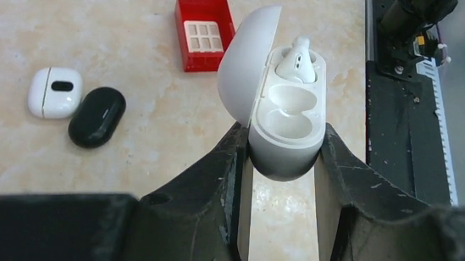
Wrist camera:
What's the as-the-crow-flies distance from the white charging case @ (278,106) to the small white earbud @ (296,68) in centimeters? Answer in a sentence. From the white charging case @ (278,106) to the small white earbud @ (296,68) it is 2.0 cm.
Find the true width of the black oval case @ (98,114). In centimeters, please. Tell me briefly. The width of the black oval case @ (98,114) is 4.0 cm.
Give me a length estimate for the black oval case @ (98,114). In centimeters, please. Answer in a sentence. The estimate for the length of the black oval case @ (98,114) is 6.3 cm.
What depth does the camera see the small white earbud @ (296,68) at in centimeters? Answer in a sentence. As far as I can tell, the small white earbud @ (296,68) is 13.3 cm from the camera.
